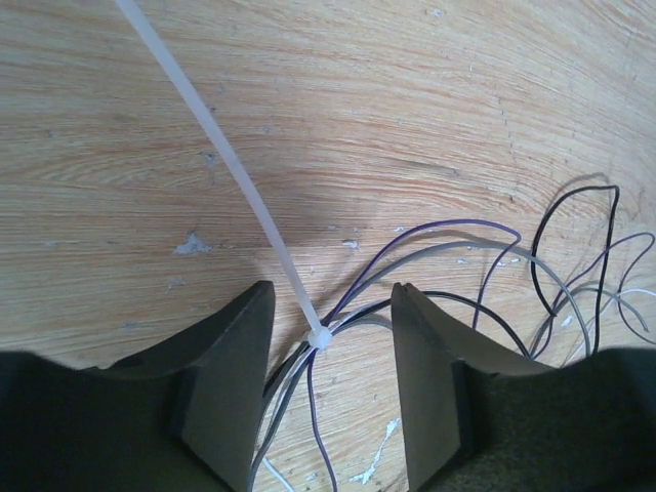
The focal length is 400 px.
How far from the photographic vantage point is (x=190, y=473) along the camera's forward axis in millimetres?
72

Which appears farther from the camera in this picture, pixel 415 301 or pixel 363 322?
pixel 363 322

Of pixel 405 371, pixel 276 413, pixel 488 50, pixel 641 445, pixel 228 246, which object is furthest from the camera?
pixel 488 50

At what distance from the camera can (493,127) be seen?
0.21m

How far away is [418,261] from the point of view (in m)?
0.20

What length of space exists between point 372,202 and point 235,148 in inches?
2.57

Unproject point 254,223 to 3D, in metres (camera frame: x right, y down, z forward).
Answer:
(-0.027, -0.008, 0.146)

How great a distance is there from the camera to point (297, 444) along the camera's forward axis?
183mm

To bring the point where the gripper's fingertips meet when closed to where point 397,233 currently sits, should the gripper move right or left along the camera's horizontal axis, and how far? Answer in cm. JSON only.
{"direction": "right", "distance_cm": 3.8}

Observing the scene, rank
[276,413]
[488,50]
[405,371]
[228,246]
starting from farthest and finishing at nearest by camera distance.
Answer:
1. [488,50]
2. [276,413]
3. [228,246]
4. [405,371]

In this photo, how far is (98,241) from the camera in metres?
0.12

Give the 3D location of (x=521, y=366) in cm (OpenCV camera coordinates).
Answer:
(3.4, 2.1, 7.0)

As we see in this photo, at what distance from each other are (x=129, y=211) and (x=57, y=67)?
4.2 cm

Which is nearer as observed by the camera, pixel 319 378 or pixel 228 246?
pixel 228 246

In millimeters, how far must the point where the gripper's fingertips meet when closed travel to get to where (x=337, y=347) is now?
44

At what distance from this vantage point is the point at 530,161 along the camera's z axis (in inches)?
9.18

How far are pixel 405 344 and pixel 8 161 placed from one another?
0.381 feet

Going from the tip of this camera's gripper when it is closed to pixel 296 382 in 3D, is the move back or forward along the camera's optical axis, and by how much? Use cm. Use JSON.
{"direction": "forward", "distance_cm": 2.1}

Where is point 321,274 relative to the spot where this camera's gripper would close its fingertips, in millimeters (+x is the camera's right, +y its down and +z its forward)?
(3, -7, 18)

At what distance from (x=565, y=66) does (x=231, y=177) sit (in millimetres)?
211

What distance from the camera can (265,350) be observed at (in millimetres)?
134

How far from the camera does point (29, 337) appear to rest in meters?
0.12

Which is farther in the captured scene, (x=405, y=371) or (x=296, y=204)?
(x=296, y=204)

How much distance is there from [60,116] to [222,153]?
0.05 meters

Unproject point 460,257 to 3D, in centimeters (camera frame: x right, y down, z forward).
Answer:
(7.2, 0.6, 21.7)

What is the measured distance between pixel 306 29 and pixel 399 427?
201 mm

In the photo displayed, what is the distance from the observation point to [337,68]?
0.15 m
